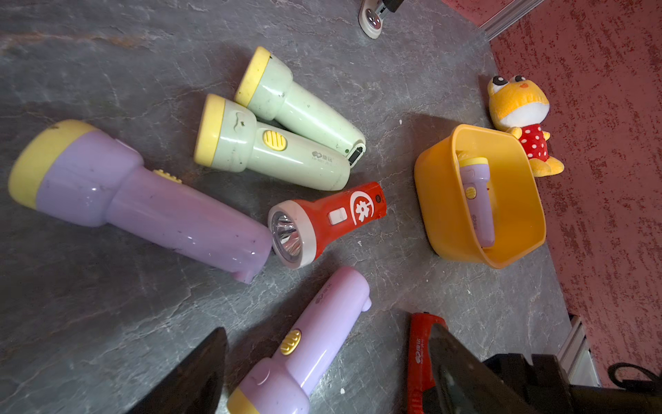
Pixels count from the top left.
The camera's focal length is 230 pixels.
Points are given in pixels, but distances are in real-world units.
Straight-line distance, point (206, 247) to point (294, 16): 9.9 inches.
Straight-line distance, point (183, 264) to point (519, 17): 34.7 inches.
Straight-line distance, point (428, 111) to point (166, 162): 14.2 inches.
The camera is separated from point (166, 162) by 6.4 inches.
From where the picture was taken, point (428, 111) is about 14.6 inches away.
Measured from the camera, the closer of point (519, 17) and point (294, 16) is point (294, 16).
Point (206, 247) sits 5.4 inches from the camera.
